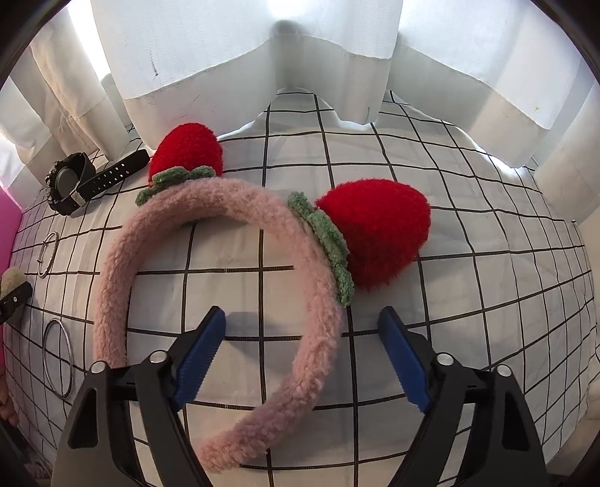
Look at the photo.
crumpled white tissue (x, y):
No crumpled white tissue in view.
pixel of the pink fuzzy headband:
(215, 197)
